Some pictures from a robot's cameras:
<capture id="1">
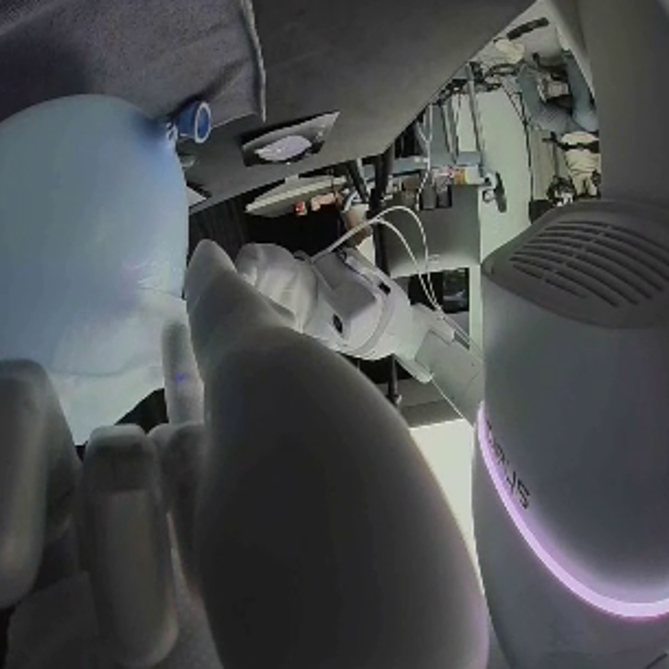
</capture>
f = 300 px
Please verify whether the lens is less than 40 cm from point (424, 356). no
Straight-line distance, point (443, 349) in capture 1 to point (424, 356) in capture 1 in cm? 4.2 cm
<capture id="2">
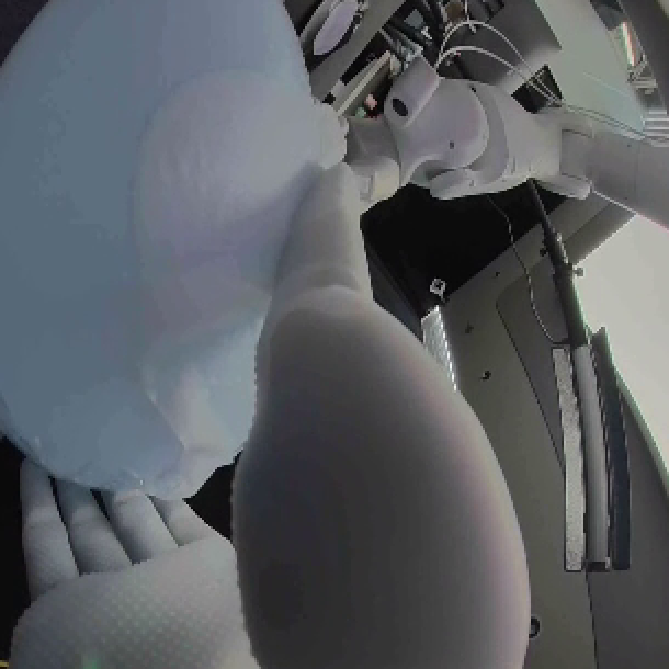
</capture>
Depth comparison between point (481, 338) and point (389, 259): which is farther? point (389, 259)
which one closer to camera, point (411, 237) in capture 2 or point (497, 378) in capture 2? point (497, 378) in capture 2
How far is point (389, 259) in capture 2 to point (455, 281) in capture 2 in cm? 72.6 cm
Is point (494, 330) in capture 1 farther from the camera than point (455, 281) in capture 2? no
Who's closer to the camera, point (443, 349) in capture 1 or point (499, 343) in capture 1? point (499, 343) in capture 1
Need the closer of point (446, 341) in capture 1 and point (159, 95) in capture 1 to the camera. point (159, 95) in capture 1
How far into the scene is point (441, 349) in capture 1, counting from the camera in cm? 59.8 cm
